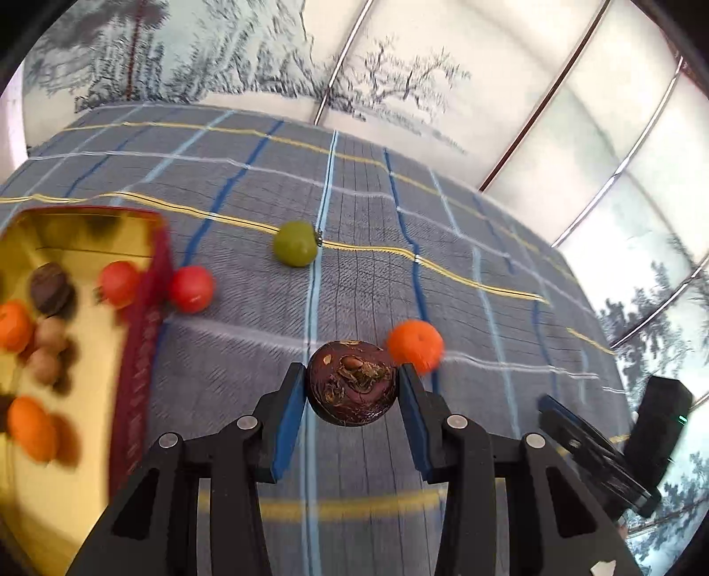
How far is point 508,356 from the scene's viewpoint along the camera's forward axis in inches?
10.38

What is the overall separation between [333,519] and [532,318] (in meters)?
0.35

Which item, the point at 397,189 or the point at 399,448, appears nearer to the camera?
the point at 399,448

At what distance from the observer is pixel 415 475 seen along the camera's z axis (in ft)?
0.50

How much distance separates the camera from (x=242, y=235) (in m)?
0.22

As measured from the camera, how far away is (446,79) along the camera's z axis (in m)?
0.45

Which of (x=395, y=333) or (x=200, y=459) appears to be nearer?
(x=200, y=459)

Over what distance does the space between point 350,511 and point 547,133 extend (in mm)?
900

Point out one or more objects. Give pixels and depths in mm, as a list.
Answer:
- dark brown fruit [352, 383]: 101 mm

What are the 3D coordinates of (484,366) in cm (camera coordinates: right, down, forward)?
(12.8, 6.3, 23.9)

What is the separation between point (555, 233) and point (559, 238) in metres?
0.05

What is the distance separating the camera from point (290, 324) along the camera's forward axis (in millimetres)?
190

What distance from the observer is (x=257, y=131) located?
353mm

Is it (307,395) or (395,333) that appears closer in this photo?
(307,395)

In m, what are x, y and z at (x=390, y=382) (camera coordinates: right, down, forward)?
(0.015, 0.033, 0.106)

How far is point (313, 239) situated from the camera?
0.21m

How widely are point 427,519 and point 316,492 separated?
81 mm

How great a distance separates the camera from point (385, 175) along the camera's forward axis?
39.6cm
